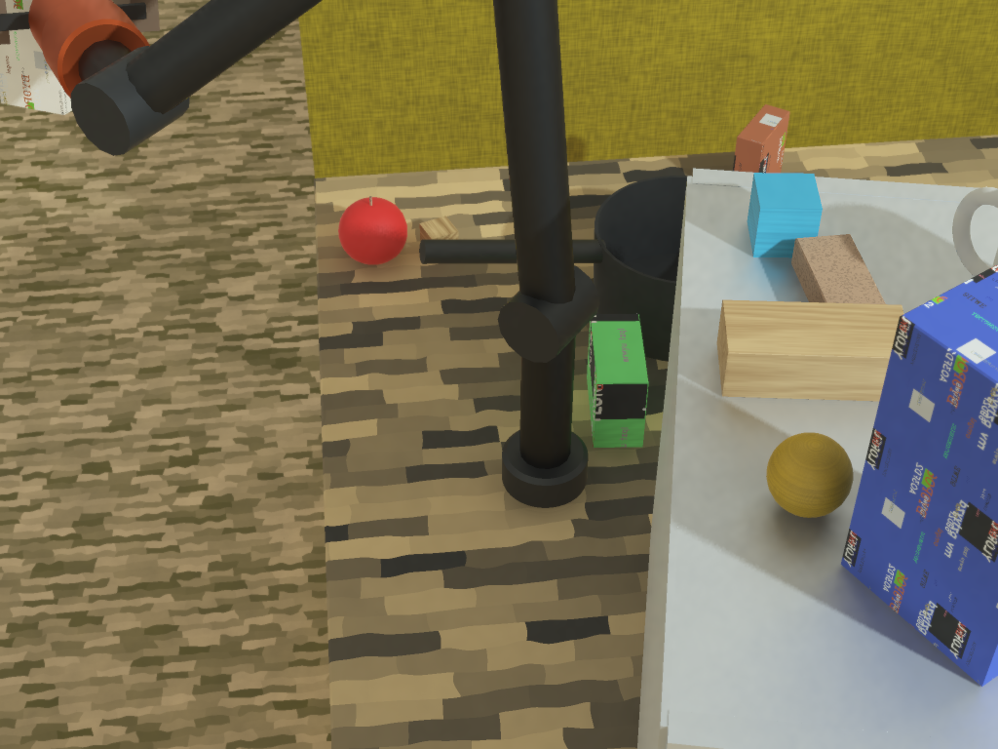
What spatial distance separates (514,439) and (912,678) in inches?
23.73

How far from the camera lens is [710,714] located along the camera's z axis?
2.155ft

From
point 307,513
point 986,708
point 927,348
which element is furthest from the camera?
point 307,513

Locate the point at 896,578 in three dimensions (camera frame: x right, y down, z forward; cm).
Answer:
(18.7, 9.6, 68.9)

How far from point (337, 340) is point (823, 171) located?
58.0 cm

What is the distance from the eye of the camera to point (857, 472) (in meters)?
0.769

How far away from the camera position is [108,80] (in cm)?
99.4

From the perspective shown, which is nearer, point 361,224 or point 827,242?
point 827,242

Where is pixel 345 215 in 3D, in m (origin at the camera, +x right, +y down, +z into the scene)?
(-0.152, -0.158, 1.449)

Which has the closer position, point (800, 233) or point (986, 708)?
point (986, 708)

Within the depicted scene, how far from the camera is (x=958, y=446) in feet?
2.023

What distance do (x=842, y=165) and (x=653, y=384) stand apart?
427 mm

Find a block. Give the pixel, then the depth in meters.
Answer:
(805, 349), 0.793 meters

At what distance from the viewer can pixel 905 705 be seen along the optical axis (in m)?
0.661

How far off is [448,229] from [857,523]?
0.834 metres

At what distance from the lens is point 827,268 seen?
2.836ft

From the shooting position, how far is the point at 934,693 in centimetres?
66.6

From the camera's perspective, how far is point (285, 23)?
97.1 centimetres
